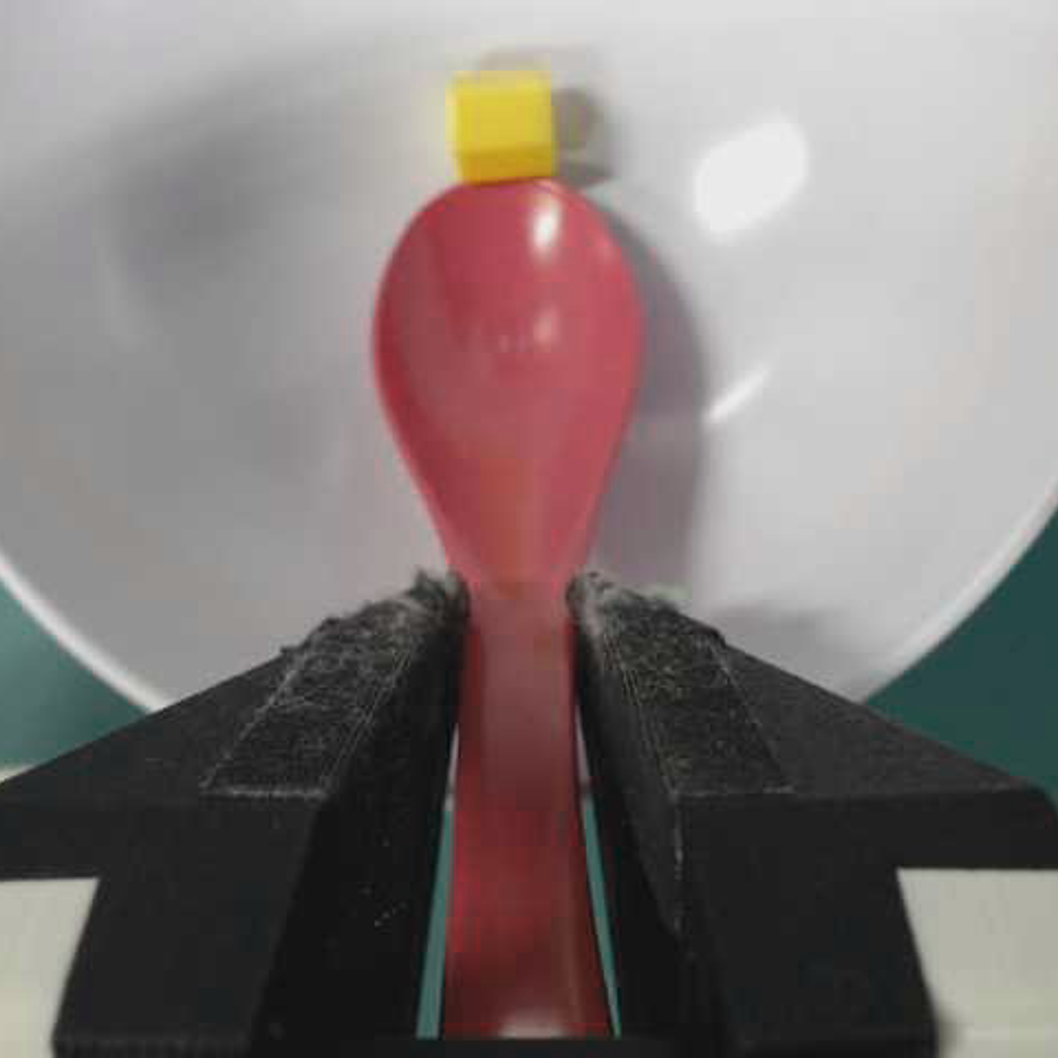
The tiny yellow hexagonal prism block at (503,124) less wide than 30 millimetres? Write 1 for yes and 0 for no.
1
